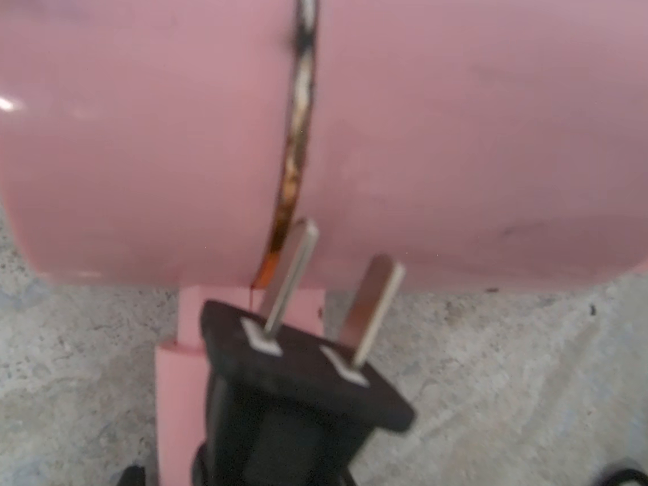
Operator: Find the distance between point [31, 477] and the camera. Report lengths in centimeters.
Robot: 7.9cm
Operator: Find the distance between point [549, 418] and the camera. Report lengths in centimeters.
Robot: 13.4cm
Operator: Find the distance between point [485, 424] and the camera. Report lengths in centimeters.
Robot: 12.6cm
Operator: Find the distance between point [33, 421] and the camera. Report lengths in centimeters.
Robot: 8.1cm
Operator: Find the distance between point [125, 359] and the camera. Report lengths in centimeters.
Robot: 9.1cm
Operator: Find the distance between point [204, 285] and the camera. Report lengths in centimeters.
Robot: 6.7cm
